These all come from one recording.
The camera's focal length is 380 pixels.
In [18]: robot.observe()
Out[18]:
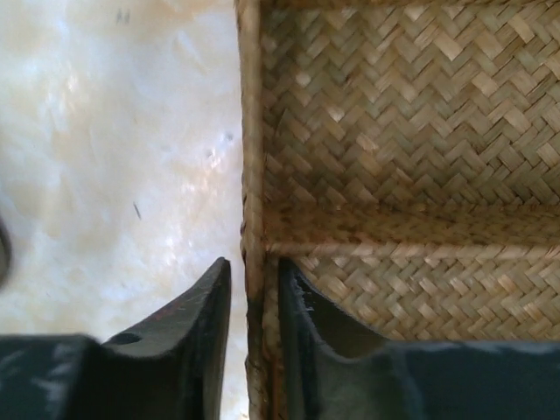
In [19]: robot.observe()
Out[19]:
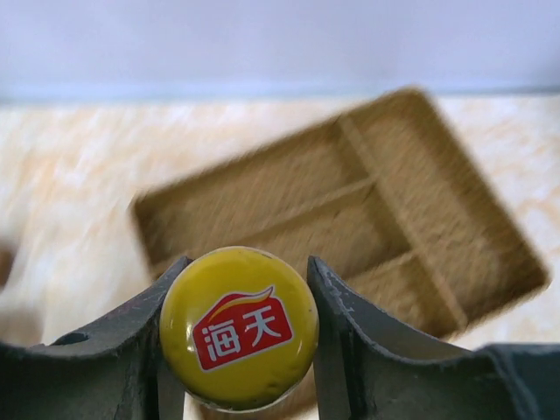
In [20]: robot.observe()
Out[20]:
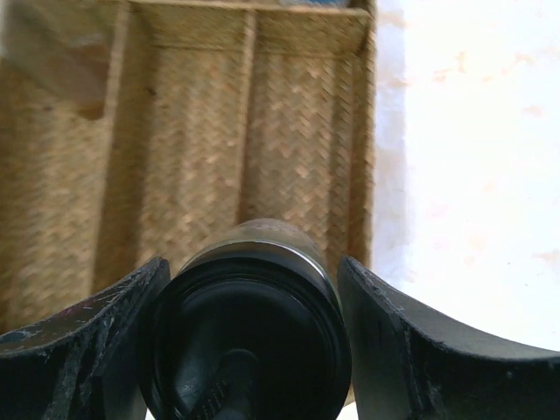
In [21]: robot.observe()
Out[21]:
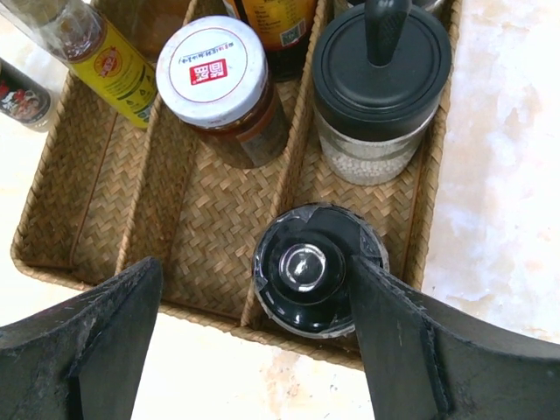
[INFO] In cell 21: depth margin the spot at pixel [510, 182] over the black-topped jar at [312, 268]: 134 millimeters
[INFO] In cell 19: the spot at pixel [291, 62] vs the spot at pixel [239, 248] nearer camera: The spot at pixel [239, 248]
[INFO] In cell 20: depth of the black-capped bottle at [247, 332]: 95 millimeters
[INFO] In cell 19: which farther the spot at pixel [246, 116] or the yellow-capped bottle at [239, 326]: The spot at pixel [246, 116]
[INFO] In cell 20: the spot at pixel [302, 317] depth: 96 millimeters
